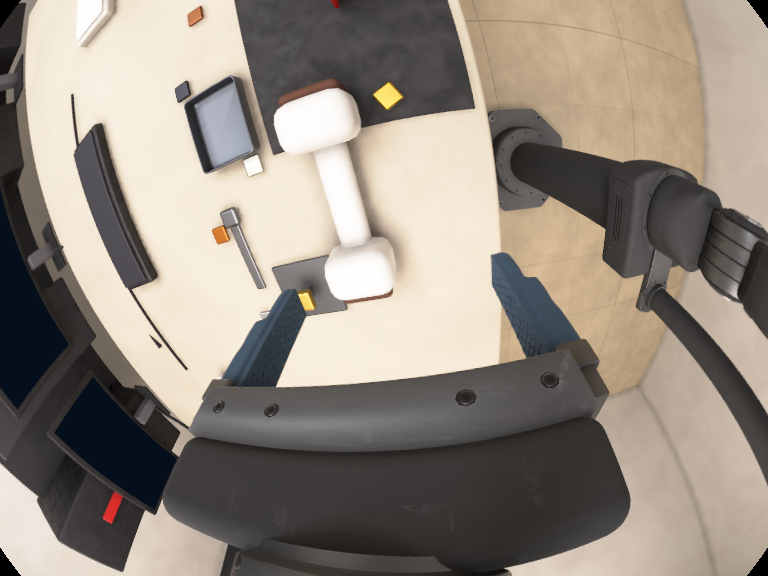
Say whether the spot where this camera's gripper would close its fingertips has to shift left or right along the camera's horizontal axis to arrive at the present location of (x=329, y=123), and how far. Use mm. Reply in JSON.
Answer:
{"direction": "left", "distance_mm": 69}

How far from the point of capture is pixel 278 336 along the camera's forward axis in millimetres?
131

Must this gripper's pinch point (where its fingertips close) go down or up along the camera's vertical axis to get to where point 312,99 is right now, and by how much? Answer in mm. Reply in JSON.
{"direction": "up", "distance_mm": 222}

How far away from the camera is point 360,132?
0.37 meters

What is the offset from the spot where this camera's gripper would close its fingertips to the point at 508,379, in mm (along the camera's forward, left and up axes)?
(-95, -25, -22)

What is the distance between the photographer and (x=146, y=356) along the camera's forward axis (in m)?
0.71

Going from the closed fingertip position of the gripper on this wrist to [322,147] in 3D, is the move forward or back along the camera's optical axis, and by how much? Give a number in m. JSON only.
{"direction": "forward", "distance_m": 0.165}

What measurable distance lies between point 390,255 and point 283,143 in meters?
0.22

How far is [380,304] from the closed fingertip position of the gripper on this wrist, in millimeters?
377

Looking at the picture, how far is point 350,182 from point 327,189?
35 millimetres

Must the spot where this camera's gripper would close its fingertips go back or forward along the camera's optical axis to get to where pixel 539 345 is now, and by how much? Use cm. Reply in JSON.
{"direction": "back", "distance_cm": 7.2}

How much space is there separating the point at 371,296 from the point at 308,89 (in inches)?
12.37

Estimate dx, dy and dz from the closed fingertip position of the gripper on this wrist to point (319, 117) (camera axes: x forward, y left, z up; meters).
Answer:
(0.126, 0.080, 0.200)

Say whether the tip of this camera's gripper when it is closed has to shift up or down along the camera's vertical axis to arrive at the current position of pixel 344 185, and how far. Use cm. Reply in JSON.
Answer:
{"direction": "up", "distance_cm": 14.3}

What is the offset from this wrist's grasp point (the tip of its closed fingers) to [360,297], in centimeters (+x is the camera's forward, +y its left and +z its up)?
(27.1, 4.0, -1.5)

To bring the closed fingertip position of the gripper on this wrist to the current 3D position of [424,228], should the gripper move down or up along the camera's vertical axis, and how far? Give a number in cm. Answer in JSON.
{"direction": "up", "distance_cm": 9.6}

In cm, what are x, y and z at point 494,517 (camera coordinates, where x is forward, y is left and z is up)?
(3.3, -1.9, -3.9)

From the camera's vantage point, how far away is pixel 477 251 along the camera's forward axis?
18.17 inches

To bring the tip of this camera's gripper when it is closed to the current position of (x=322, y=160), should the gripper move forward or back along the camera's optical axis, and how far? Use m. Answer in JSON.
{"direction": "forward", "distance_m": 0.199}

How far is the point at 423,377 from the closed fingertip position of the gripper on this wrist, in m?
0.09
